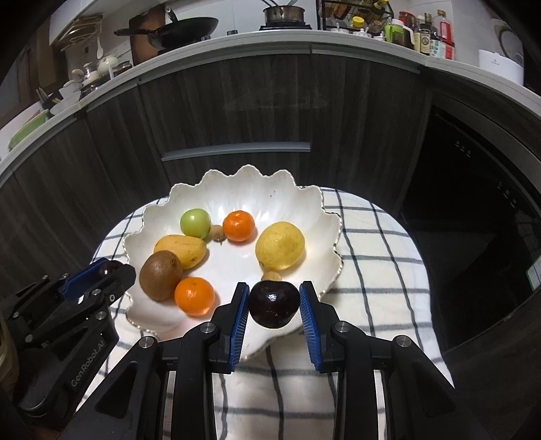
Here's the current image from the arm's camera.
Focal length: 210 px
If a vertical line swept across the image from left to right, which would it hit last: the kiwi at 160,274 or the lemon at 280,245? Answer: The lemon.
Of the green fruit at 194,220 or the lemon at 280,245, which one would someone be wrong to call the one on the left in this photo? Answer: The lemon.
